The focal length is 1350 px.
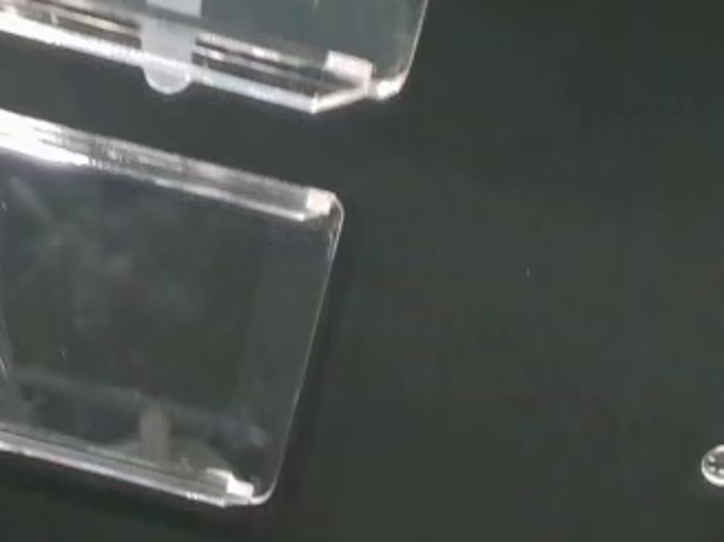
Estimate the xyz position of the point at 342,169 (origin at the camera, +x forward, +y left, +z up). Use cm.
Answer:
(39.9, 0.6, 3.0)

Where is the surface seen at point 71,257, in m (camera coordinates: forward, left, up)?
(0.371, 0.080, 0.004)

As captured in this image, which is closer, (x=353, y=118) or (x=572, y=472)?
(x=572, y=472)

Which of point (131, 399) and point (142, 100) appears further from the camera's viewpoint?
point (142, 100)

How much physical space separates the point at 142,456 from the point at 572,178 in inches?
6.02

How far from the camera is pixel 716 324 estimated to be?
393mm

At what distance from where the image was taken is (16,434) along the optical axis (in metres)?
0.346

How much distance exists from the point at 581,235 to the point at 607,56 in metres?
0.064

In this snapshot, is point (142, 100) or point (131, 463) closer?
point (131, 463)

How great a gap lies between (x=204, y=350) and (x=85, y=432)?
0.131 ft

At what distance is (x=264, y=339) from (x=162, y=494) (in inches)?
2.06

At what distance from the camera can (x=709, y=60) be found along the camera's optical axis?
43.5cm

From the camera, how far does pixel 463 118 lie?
41.3 cm

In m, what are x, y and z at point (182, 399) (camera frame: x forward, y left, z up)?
(0.357, 0.048, -0.034)

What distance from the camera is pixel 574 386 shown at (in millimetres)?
378

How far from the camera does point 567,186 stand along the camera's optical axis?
40.7cm

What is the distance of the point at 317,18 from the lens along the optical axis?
0.668 feet

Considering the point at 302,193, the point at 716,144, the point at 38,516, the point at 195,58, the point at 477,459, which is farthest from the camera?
the point at 716,144

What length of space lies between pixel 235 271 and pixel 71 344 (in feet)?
0.166

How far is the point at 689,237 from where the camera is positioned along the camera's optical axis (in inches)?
15.96

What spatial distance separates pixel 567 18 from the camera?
0.435 meters

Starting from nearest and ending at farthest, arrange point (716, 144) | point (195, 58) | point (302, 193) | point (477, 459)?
point (195, 58), point (477, 459), point (302, 193), point (716, 144)

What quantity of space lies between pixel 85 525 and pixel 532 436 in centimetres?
12.2
